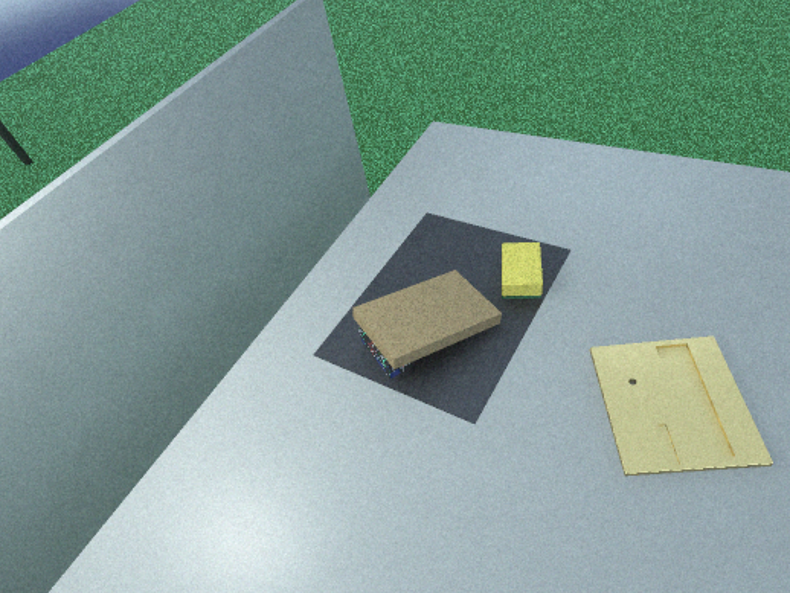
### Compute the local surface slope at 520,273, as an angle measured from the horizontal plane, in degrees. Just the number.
0

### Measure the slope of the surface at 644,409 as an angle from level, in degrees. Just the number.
0

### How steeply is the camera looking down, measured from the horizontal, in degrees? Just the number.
46

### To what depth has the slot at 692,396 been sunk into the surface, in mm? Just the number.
6

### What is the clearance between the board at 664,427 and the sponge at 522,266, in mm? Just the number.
124

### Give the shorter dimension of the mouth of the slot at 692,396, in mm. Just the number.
44

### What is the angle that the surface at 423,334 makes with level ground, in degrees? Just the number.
12

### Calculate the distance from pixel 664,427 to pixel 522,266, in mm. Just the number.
326

